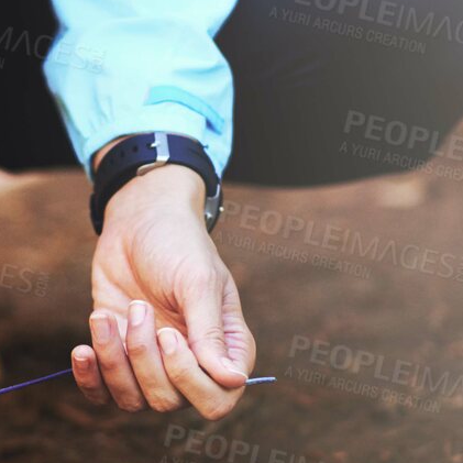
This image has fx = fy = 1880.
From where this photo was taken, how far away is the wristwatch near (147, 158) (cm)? 90.3 cm
